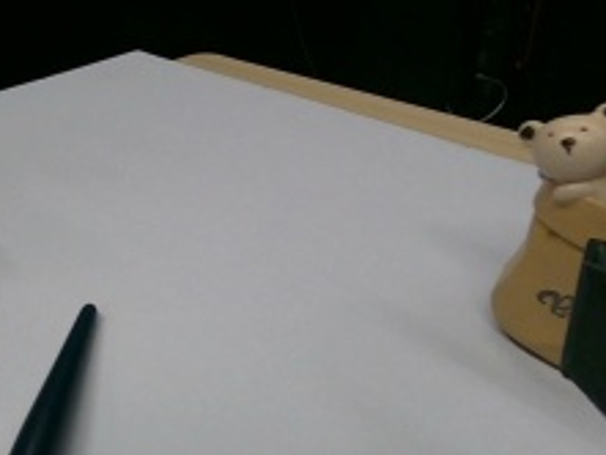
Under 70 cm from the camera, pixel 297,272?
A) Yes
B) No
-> A
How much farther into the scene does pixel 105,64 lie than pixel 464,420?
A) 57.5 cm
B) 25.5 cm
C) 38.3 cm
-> C
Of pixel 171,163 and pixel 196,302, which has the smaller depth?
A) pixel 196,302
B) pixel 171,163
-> A
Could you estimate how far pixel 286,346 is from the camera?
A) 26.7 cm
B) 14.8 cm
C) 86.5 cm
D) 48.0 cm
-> A
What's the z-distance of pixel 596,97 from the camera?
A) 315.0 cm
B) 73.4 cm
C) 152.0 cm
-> C
